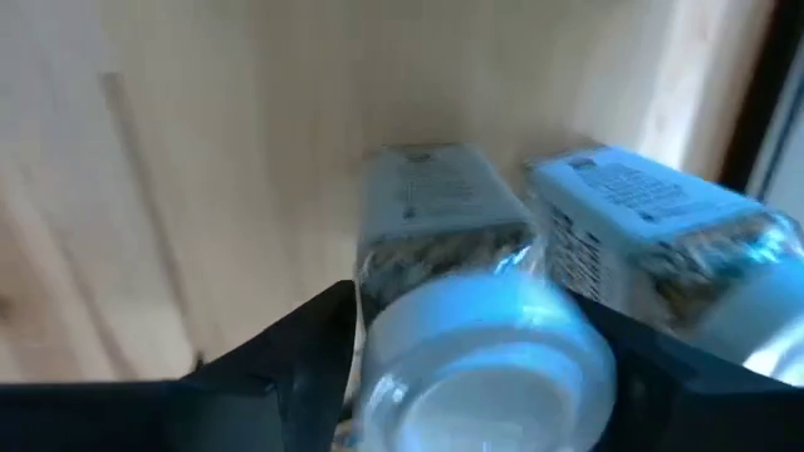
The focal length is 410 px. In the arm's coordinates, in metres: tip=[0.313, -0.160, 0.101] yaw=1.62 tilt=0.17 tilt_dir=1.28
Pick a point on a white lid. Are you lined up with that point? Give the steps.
White lid: pixel (490, 362)
Where the gripper would land: (449, 295)
Gap right in the image ≈ -0.004 m
Gap up in the image ≈ 0.014 m, ignoring height (the point only appears below the landing spot because of the viewpoint)
Image right, in the arm's axes = (cos(yaw), sin(yaw)) = (cos(1.62), sin(1.62)) = (-0.049, 0.999)
Image up, in the arm's axes = (-sin(yaw), cos(yaw)) = (-0.999, -0.049)
Move = gap right * image right + gap up * image up = -0.004 * (-0.049, 0.999) + 0.014 * (-0.999, -0.049) = (-0.014, -0.005) m
Goal = tip + move = (0.313, -0.160) + (-0.014, -0.005) = (0.299, -0.165) m
Length of the move = sqrt((-0.014)^2 + (-0.005)^2) = 0.015 m
Lined up (within 0.02 m)? 0.015 < 0.02, so yes
